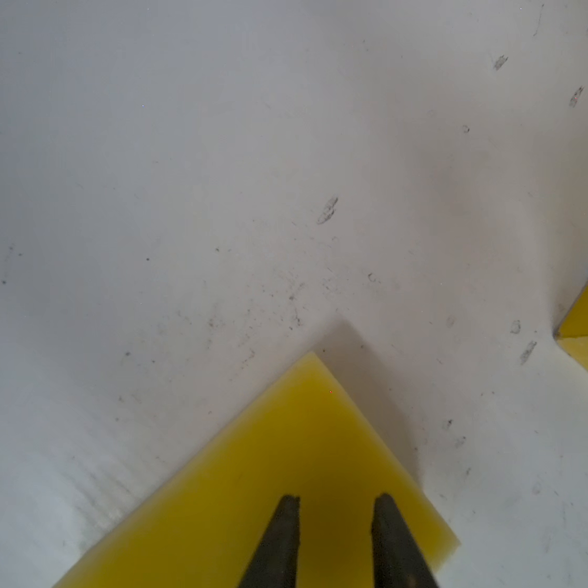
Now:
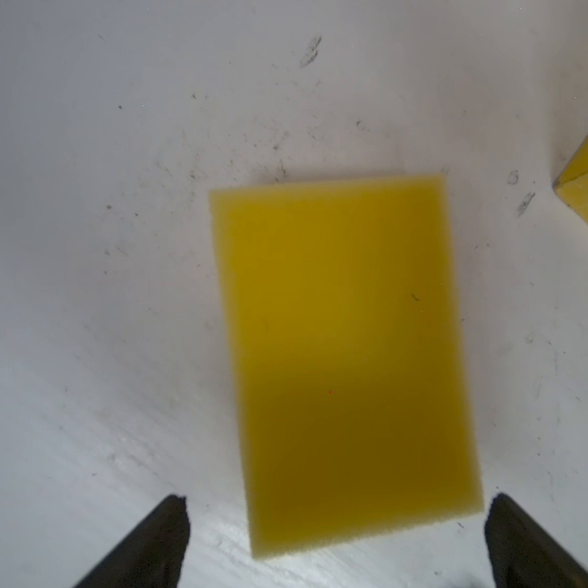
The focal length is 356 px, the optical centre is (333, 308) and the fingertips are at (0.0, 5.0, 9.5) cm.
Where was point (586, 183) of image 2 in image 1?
[585, 343]
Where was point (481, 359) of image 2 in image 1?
[489, 510]
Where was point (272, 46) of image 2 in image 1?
[292, 205]
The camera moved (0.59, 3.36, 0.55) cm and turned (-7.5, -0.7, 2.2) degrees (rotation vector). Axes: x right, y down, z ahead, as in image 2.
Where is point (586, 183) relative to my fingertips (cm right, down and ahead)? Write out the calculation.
Match in image 1: (585, 343)
Lens distortion: small, but non-square pixels can throw off triangulation
Depth by eye ≈ 12.8 cm
Right of the camera ≈ 9.1 cm
Down from the camera ≈ -4.2 cm
From the fingertips = (right, down, depth) − fingertips = (9.1, -4.2, 12.8) − (0.0, 5.0, 9.5) = (9.1, -9.2, 3.3) cm
Between the fingers? no
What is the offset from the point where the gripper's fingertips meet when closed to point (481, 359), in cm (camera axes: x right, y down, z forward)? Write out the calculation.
Match in image 1: (489, 510)
Lens distortion: small, but non-square pixels can throw off triangulation
Depth by eye ≈ 13.9 cm
Right of the camera = (x − centre x) × depth ÷ focal length = (481 − 333) × 13.9 ÷ 356 = 5.8 cm
Down from the camera = (y − centre y) × depth ÷ focal length = (359 − 308) × 13.9 ÷ 356 = 2.0 cm
From the fingertips = (right, down, depth) − fingertips = (5.8, 2.0, 13.9) − (0.0, 5.0, 9.5) = (5.8, -3.0, 4.4) cm
Between the fingers? no
